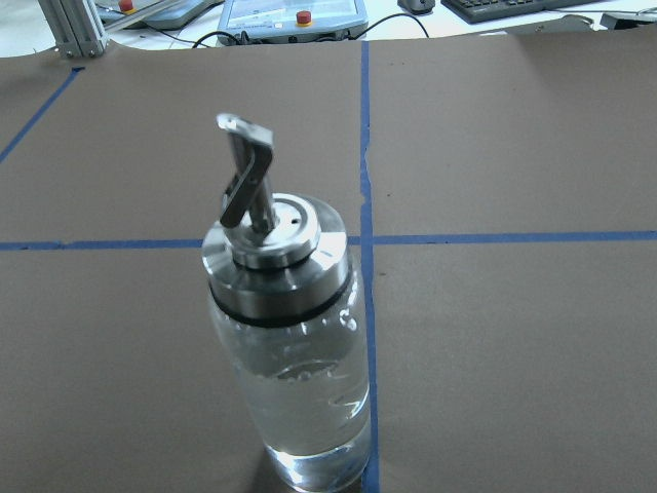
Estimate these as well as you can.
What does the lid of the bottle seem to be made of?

The lid seems to be made of shiny metal.

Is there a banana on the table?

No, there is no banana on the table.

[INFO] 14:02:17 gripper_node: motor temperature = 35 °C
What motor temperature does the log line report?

The log line reports a motor temperature of 35 °C.

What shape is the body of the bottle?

A tall cylinder

Where along the depth axis is the surface at (x=150, y=30), counting from the camera?

Its depth is about 101.8 cm.

